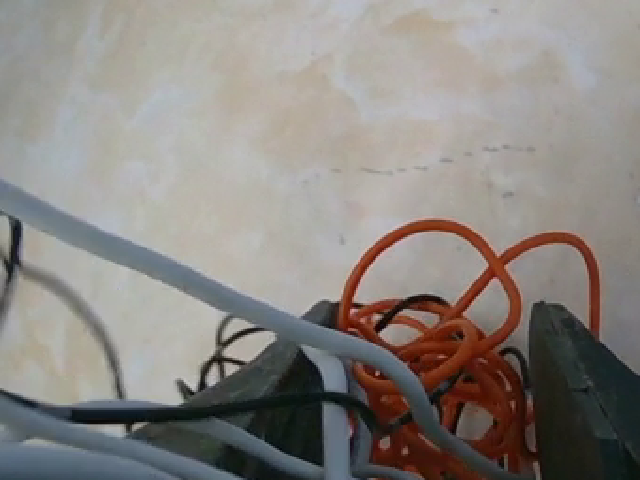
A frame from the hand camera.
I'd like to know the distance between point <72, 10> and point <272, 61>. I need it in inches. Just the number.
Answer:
4.0
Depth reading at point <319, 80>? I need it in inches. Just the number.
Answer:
9.2
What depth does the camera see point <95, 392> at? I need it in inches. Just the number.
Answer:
10.4
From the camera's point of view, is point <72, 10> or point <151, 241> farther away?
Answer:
point <72, 10>
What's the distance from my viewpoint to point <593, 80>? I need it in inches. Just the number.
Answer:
7.2
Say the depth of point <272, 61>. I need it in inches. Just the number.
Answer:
9.7
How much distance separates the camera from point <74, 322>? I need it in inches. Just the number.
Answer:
10.9
